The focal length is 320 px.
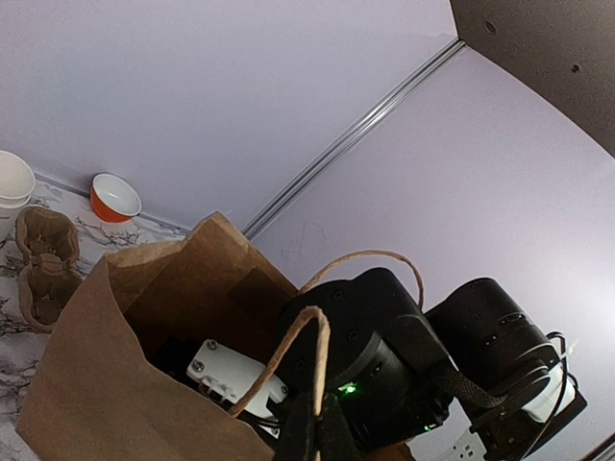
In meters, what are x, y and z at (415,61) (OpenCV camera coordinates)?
(0.290, -0.497, 0.802)

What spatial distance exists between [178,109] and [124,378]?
575 millimetres

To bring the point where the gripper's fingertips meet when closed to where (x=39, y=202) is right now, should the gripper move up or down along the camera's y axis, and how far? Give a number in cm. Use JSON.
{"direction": "up", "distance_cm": 11.4}

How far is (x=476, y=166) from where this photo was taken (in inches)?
27.97

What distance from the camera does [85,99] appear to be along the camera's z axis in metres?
0.444

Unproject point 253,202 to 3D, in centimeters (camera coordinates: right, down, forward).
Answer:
(-16.9, -9.7, 89.7)

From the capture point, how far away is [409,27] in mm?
697

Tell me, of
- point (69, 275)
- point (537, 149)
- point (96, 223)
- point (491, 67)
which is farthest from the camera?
point (491, 67)

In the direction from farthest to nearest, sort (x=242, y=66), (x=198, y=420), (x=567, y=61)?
(x=567, y=61) > (x=242, y=66) > (x=198, y=420)

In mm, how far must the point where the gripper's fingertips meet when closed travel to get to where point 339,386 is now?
30

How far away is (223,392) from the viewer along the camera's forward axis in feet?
0.581

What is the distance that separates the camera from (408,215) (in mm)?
764

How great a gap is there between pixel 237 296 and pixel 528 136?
2.539ft

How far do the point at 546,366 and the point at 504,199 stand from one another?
62.2 cm

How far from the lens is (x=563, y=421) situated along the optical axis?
24.6 cm

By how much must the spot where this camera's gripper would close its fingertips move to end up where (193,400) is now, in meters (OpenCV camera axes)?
(-0.058, 0.024, 0.040)

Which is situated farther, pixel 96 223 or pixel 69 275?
pixel 96 223

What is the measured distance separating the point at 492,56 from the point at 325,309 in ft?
8.418

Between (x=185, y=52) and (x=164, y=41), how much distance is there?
0.047 meters

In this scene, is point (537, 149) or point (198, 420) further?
point (537, 149)

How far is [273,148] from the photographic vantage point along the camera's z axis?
0.794 m

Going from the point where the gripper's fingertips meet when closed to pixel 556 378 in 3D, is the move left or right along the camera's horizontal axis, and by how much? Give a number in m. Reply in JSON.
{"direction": "right", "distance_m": 0.224}

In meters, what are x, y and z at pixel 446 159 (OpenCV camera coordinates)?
(0.333, -0.192, 0.752)

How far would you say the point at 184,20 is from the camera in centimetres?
44.7

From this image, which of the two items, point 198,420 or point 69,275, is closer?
point 198,420

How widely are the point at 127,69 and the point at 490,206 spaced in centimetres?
80.1

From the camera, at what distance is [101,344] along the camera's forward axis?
13.5cm
